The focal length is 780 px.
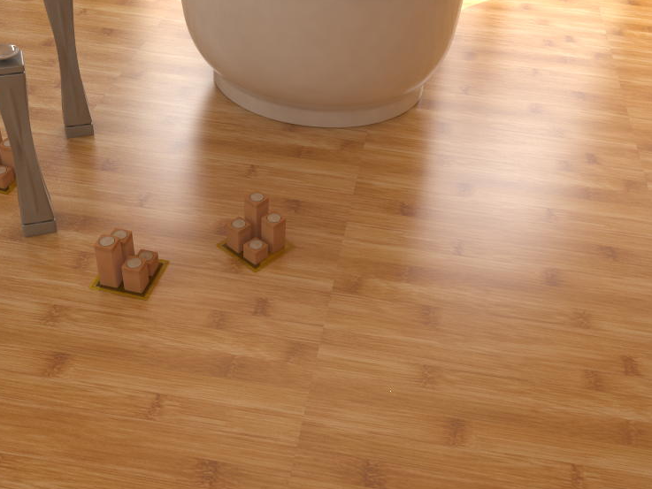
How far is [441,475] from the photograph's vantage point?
1493 mm

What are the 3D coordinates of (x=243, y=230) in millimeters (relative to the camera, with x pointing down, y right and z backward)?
(-34, -199, -1901)

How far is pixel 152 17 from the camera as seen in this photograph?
2.90 metres

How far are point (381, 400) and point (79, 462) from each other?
0.60 metres

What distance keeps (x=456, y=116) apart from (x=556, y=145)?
0.33 m

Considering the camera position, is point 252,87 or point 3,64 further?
point 252,87

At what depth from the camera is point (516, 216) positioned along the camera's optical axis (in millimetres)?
2125

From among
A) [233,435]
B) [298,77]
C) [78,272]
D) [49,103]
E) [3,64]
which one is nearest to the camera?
[233,435]

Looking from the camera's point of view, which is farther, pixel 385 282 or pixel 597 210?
pixel 597 210

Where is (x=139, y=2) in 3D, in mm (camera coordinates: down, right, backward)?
(-927, -714, -2995)

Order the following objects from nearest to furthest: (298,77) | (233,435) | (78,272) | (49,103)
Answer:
(233,435), (78,272), (298,77), (49,103)

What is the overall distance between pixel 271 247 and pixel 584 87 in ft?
4.61

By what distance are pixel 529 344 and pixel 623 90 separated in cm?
134

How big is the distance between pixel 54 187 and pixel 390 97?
0.98 m

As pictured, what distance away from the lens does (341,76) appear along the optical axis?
84.6 inches

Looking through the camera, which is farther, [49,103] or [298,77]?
[49,103]

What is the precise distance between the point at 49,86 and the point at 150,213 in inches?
29.4

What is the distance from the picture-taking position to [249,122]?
240 cm

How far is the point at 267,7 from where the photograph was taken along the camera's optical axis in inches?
79.5

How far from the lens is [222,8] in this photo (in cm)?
209

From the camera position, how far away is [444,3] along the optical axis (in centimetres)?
213

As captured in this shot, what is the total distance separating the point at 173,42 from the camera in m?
2.76

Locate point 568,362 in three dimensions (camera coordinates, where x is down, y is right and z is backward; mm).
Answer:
(262, 535, -1731)
